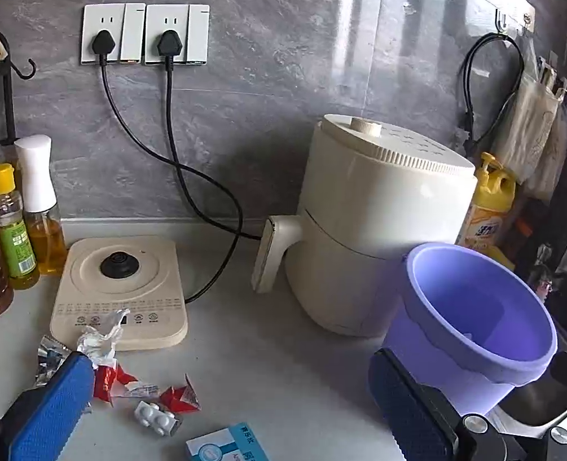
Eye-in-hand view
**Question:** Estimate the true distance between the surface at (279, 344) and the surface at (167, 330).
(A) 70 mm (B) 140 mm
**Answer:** B

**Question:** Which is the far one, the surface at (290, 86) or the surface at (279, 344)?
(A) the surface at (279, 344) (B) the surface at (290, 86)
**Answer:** B

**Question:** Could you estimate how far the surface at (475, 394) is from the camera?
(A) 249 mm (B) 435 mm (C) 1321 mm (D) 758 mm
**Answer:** A

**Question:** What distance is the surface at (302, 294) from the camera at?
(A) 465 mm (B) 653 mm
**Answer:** A

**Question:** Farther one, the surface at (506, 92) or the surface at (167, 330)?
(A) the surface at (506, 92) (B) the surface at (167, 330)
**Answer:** A

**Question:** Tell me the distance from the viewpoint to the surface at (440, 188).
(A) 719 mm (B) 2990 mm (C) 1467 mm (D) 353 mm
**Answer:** D

